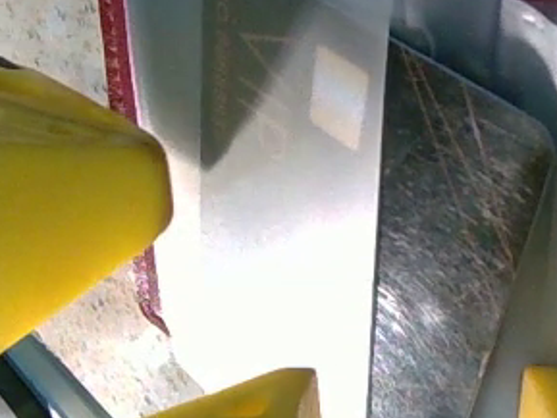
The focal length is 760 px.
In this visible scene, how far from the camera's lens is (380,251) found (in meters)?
0.10

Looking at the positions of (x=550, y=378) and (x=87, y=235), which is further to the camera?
(x=87, y=235)

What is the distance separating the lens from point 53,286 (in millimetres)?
111

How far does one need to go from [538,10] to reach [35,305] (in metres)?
0.08

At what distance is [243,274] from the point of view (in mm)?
129

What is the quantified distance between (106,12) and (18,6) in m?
0.06

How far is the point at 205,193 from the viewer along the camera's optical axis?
0.423 ft

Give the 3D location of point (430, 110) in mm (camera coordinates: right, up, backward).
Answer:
(16, 11, -80)

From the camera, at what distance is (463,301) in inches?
3.48

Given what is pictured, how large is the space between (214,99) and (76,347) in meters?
0.18

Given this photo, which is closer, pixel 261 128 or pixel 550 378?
pixel 550 378

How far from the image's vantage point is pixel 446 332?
0.09 m

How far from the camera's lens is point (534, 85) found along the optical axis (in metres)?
0.07

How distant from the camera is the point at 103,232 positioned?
4.48 inches

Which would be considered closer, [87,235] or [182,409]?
[182,409]

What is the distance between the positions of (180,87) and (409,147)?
0.159 ft

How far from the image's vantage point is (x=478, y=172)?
0.257 feet

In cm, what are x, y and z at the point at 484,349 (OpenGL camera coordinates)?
(2.5, -1.7, -9.0)

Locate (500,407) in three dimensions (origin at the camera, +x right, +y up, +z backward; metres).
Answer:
(0.028, -0.025, -0.094)

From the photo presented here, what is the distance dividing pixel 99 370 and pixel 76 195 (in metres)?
0.16
